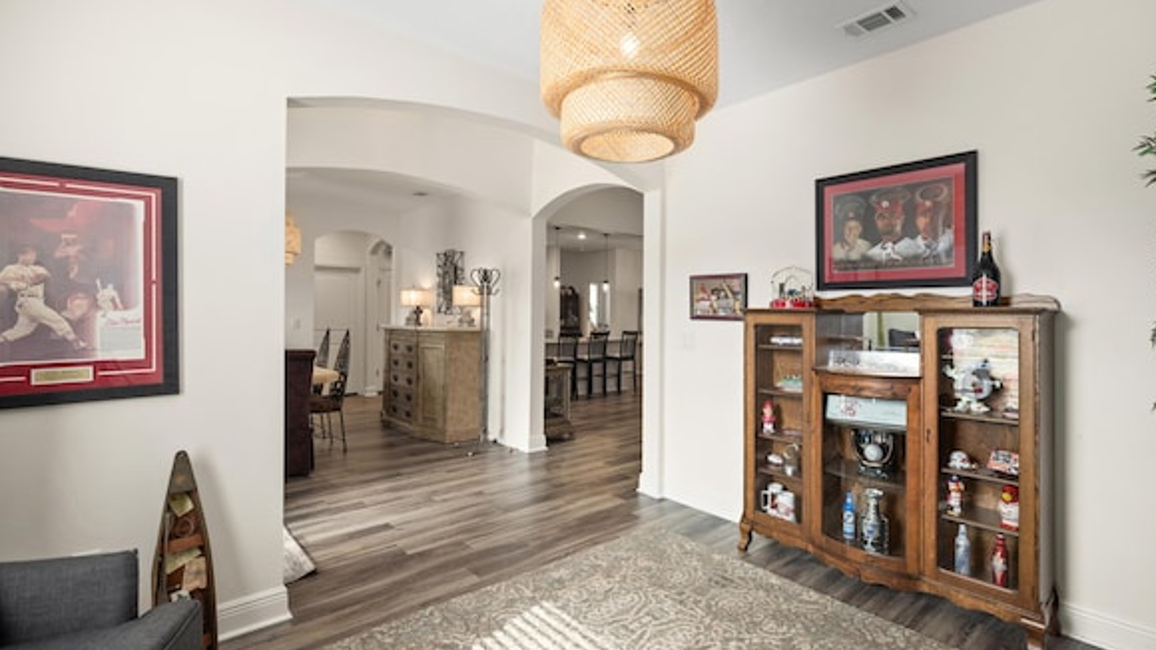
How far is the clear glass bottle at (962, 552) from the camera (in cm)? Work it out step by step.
Endpoints: (962, 523), (962, 575)
Real size: about 24.0 cm
Apparent size = 575 - 523 = 52 px
Focal length: about 560 px
Distance = focal length * real size / apparent size = 560 * 24.0 / 52 = 258.5 cm
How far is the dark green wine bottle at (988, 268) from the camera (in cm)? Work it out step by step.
Endpoints: (986, 231), (986, 307)
Real size: about 34.7 cm
Apparent size = 307 - 231 = 76 px
Distance = focal length * real size / apparent size = 560 * 34.7 / 76 = 255.7 cm
